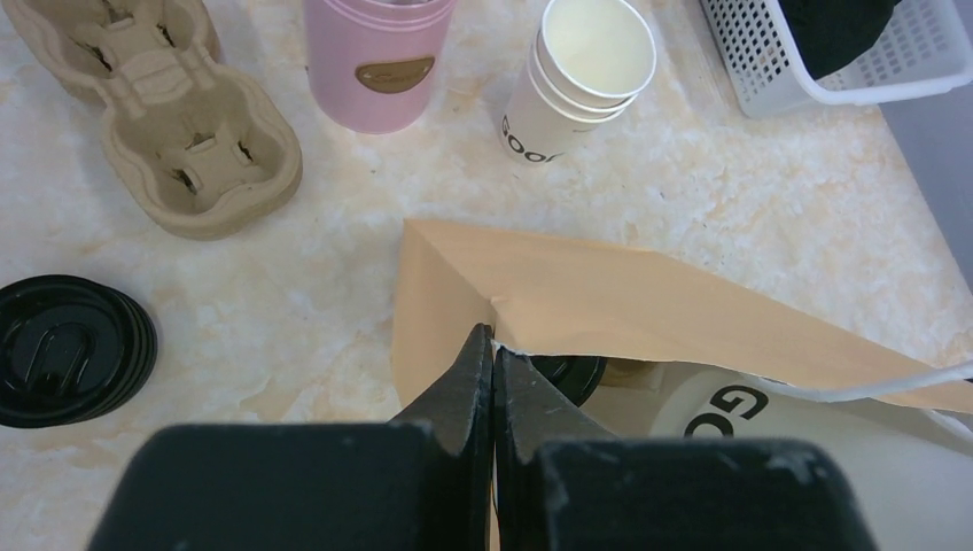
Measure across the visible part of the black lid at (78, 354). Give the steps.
Actual size ≈ 8.6 cm
Opposite edges: (78, 278), (78, 420)
Size in pixels = 420 - 278 = 142 px
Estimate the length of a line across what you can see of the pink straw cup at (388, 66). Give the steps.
Actual size ≈ 10.0 cm
Opposite edges: (308, 66), (435, 66)
Size in pixels = 435 - 308 = 127 px
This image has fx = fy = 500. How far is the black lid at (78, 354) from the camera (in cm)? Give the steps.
Depth = focal length * actual size / size in pixels = 500 * 8.6 / 142 = 30.3 cm
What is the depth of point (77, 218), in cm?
35.5
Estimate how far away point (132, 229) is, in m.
0.36
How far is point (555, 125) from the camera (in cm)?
37.9
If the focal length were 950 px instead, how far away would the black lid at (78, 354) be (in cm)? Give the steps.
Depth = focal length * actual size / size in pixels = 950 * 8.6 / 142 = 57.5 cm
